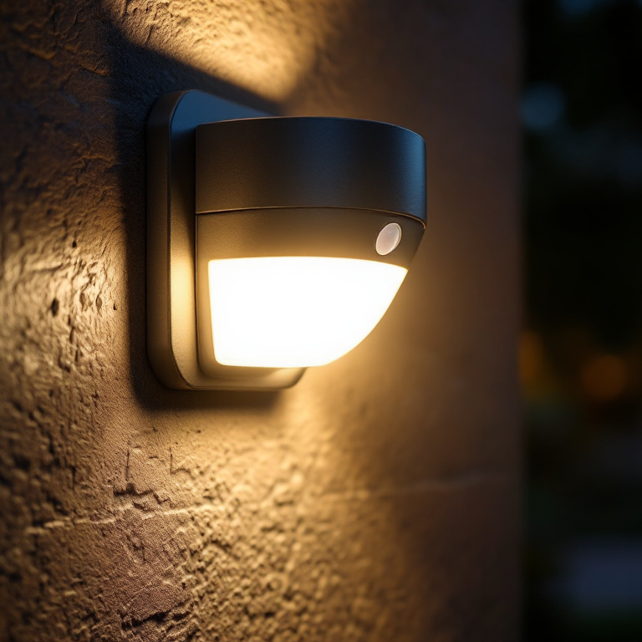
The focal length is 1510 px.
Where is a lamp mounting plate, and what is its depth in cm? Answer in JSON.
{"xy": [182, 245], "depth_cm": 87.6}
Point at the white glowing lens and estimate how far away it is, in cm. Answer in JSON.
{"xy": [296, 308], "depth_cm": 87.3}
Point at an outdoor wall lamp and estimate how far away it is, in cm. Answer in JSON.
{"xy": [272, 237], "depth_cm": 85.9}
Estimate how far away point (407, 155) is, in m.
0.894
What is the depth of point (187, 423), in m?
0.900
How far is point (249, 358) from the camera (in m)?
0.883
